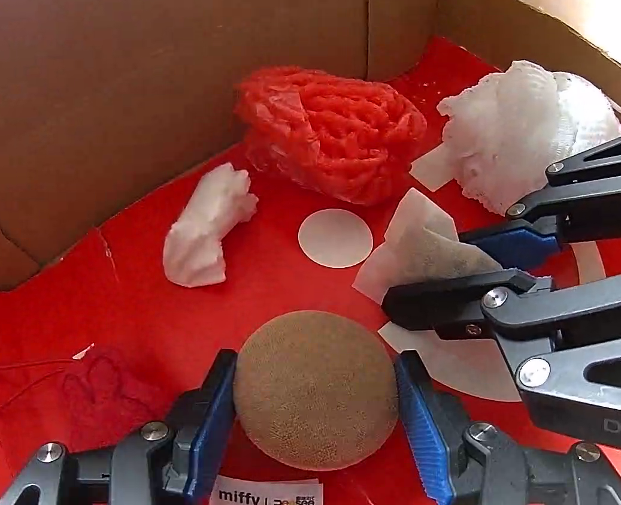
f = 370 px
which is nearer, the point at (55, 365) or the point at (138, 402)
the point at (138, 402)
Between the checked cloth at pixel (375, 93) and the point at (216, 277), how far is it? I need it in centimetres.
checked cloth not found
Where in the image do you see the round brown sponge, and how far from the camera (in centimetres)?
(315, 399), 10.4 cm
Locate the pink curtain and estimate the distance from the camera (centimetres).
pink curtain not visible
Tell me the distance from the camera to the point at (402, 254). I need it in centimetres.
roughly 12.2 cm
